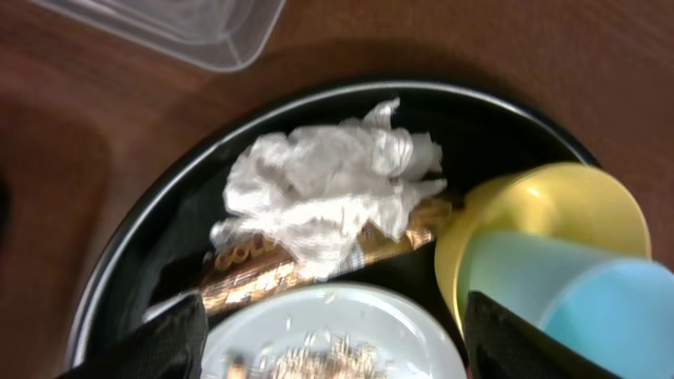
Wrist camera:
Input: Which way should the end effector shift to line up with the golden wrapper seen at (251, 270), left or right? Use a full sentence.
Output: The side of the gripper that the golden wrapper seen at (251, 270) is on is the left.
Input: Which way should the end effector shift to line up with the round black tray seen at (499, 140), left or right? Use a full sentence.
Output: The side of the gripper that the round black tray seen at (499, 140) is on is the right.
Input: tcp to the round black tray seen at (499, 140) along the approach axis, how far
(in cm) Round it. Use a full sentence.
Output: Along the tool axis, the round black tray seen at (499, 140) sits beyond the tool tip by 14cm.
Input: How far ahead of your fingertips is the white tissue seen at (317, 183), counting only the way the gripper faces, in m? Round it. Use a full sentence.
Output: Measured along the approach axis, the fingertips are short of the white tissue seen at (317, 183) by 0.08m.
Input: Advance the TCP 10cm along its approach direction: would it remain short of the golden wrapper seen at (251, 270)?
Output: no
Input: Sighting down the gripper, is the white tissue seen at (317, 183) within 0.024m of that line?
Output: yes
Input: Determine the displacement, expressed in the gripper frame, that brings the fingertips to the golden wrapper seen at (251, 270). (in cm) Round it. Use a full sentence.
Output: The hand-frame displacement from the fingertips to the golden wrapper seen at (251, 270) is 4cm to the left, 4cm down and 7cm forward.
